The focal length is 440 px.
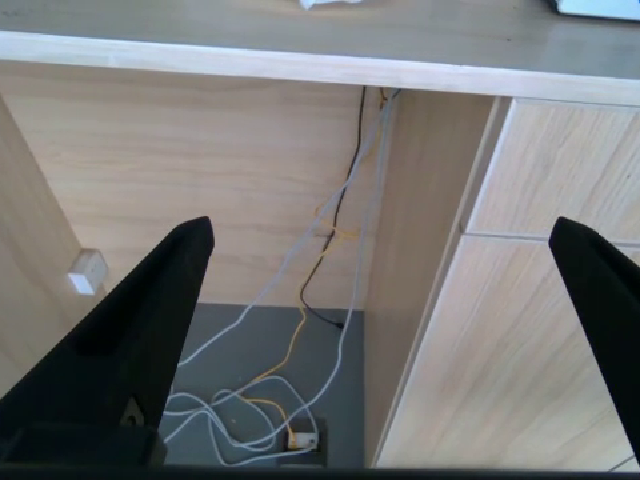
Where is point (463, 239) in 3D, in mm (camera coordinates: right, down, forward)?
(123, 0, 372)

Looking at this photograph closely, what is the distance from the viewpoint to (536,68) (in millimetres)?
271

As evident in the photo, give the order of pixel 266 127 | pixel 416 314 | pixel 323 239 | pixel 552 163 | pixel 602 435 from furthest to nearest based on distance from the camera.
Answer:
pixel 323 239, pixel 266 127, pixel 602 435, pixel 416 314, pixel 552 163

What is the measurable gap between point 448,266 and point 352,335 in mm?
852

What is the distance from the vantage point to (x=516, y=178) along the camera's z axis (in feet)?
1.057

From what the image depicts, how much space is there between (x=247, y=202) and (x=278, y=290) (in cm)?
31.7

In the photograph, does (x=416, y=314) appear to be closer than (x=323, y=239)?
Yes

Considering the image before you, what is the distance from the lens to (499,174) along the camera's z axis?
32.0 centimetres

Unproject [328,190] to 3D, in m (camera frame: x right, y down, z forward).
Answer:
(0.024, -0.106, 0.974)

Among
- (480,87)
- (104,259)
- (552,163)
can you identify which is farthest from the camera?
(104,259)

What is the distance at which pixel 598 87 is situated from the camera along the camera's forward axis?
10.53 inches

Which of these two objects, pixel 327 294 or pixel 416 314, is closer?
pixel 416 314

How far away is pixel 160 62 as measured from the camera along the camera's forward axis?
0.280 m

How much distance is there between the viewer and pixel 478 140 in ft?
1.042

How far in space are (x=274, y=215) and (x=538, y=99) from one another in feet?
2.641

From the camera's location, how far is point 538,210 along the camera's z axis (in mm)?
343

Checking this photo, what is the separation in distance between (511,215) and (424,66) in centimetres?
14.9

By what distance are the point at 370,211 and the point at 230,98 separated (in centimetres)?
37.5

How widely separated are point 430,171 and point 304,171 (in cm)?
48.7

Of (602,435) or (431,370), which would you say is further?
(602,435)

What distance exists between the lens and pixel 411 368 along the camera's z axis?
0.544 meters

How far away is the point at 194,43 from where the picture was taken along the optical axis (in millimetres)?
280

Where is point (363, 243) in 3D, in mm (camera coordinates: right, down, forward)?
(110, 11, 1078)
